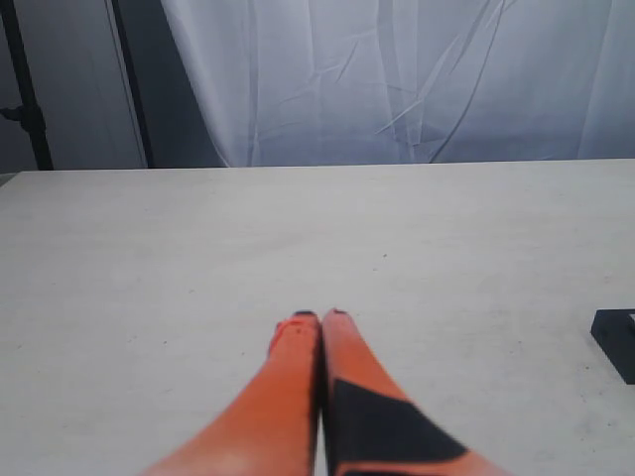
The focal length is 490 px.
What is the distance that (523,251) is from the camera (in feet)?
1.639

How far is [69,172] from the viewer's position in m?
0.709

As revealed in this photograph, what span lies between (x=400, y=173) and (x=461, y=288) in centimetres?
26.0

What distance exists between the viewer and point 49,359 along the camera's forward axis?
0.389 meters

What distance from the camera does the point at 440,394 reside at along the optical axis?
34.8 centimetres

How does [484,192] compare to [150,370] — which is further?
[484,192]

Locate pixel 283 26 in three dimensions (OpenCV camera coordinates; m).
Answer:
(-0.049, -0.280, 0.725)

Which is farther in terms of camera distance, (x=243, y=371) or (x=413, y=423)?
(x=243, y=371)

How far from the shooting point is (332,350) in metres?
0.095

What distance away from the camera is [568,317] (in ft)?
1.352

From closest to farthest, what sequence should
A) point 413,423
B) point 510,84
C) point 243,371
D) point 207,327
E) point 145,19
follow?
point 413,423
point 243,371
point 207,327
point 510,84
point 145,19

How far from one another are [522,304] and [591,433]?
12.7 centimetres

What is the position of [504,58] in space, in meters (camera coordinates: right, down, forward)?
(0.278, -0.234, 0.729)

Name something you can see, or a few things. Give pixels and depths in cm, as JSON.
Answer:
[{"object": "box", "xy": [617, 340], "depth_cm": 36.2}, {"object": "dark stand pole", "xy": [25, 89], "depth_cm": 82.2}]

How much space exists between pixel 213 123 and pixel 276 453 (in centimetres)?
76.1

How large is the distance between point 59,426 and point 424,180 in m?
0.489

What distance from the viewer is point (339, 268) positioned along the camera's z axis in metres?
0.482

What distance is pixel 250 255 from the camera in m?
0.508
